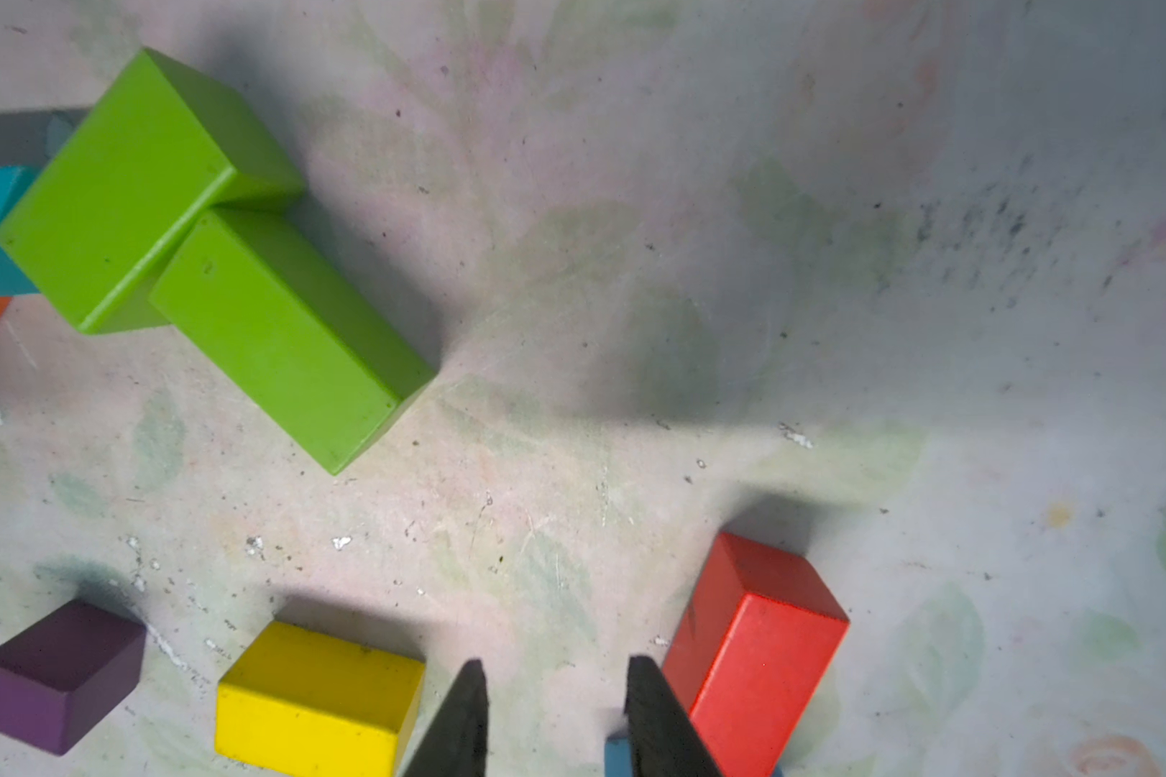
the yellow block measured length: 2.4 in
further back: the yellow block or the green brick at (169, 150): The yellow block
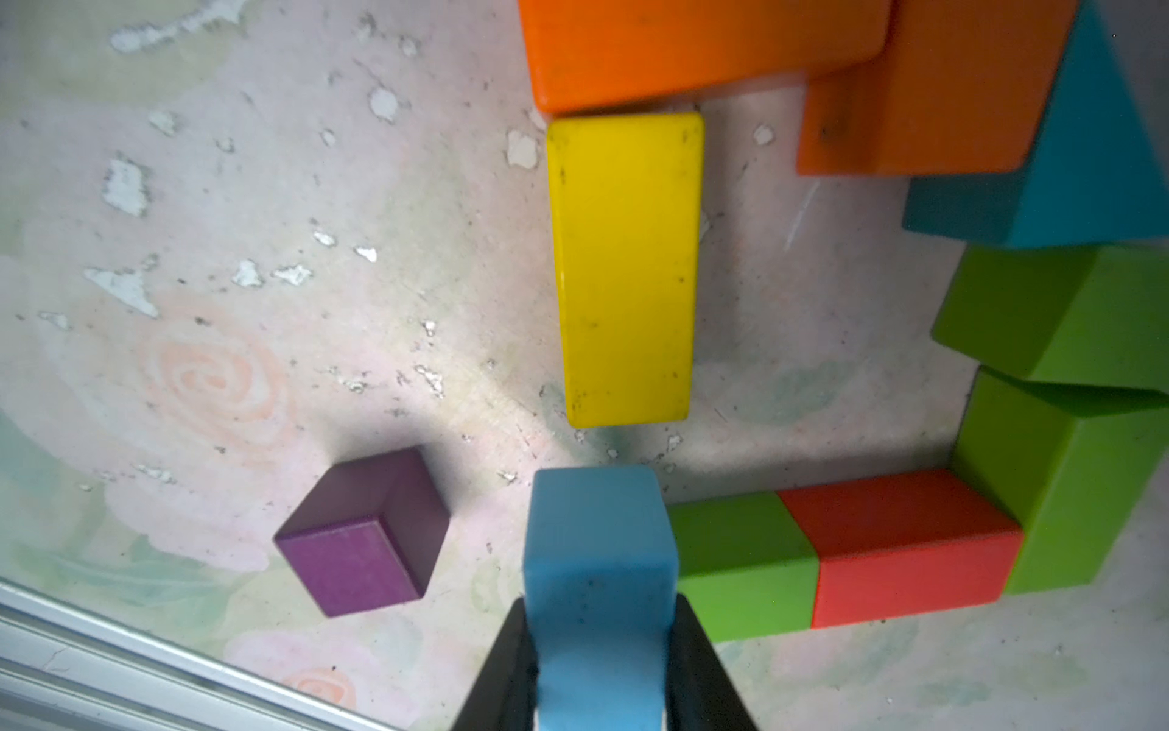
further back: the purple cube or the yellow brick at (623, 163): The purple cube
